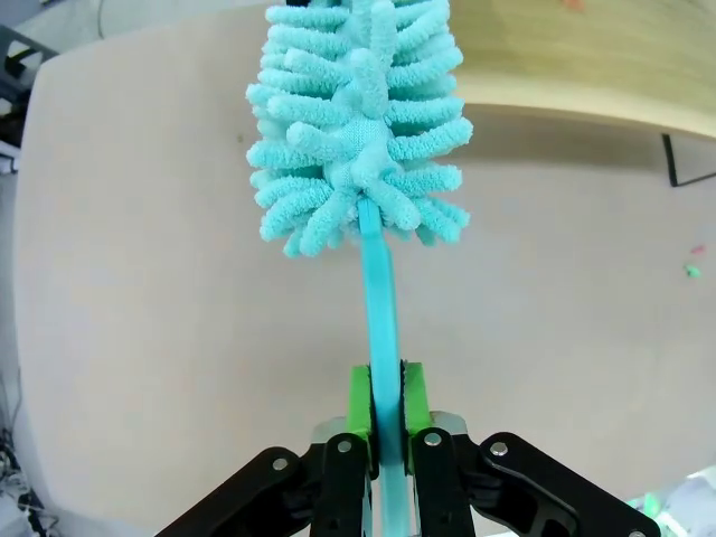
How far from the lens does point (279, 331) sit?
37.0 centimetres

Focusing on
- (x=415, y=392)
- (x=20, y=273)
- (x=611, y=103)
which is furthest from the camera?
(x=20, y=273)

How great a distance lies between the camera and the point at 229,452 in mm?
369

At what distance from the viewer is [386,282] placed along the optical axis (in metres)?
0.130

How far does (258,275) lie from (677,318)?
18.62 inches

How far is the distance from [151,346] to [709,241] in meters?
0.665

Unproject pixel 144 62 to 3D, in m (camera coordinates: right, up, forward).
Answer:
(-0.241, 0.238, 0.368)

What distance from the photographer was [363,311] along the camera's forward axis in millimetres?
371

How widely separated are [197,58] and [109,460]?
457 mm

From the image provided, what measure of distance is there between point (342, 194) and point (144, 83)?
0.379 m

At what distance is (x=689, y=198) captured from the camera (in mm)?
376

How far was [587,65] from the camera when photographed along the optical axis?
0.213m

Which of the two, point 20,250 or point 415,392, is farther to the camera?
point 20,250

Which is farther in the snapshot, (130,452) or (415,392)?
(130,452)

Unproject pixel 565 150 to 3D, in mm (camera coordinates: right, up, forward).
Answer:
(216, 130, 374)

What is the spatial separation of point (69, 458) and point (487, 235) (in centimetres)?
54.0

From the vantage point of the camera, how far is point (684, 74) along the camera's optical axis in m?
0.212

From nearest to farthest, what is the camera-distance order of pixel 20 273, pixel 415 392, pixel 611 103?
pixel 415 392
pixel 611 103
pixel 20 273

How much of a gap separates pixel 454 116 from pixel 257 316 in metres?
0.287

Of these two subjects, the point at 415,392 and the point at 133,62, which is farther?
the point at 133,62

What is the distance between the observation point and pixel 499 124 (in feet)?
1.227

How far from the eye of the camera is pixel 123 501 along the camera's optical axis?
1.206 feet

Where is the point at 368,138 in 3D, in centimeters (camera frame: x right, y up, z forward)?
(0.3, 4.3, 12.3)
